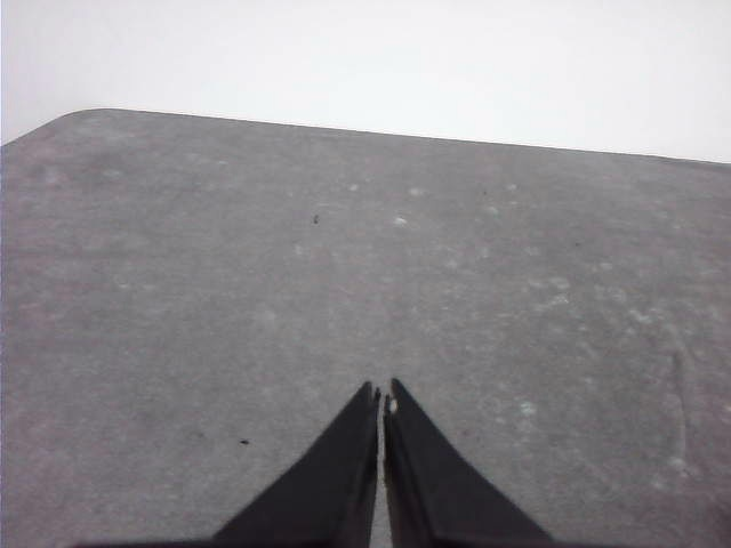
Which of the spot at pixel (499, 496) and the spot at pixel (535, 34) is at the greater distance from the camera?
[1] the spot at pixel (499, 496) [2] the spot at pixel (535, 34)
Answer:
2
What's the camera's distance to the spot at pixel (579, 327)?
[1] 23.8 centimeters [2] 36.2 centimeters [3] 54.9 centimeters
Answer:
2
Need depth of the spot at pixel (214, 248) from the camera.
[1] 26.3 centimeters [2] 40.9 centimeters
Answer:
2
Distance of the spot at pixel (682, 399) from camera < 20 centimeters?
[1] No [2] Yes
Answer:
1
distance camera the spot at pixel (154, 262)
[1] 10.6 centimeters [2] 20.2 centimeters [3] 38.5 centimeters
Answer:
3
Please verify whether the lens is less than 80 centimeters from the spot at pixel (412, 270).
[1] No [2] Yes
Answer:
2
